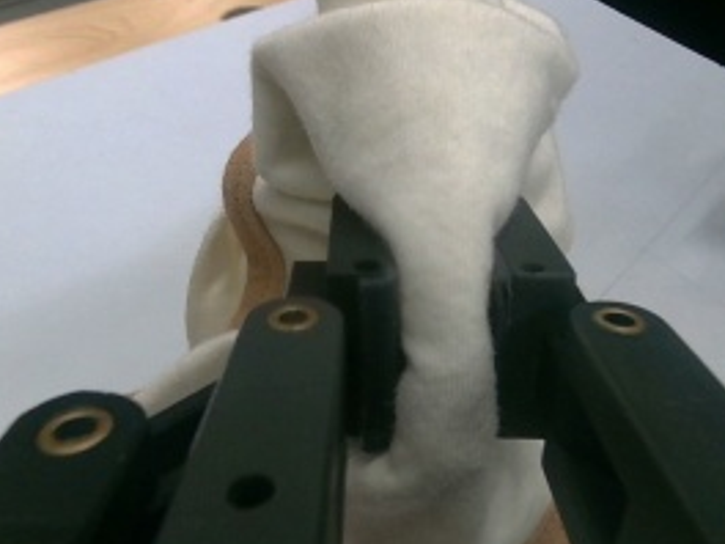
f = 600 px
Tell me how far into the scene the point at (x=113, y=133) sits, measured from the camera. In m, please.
0.318 metres

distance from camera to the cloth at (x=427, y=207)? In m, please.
0.092 metres

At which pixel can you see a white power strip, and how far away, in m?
I'd need a view that shows the white power strip, and this one doesn't.

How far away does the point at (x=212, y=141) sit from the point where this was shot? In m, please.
0.325 metres

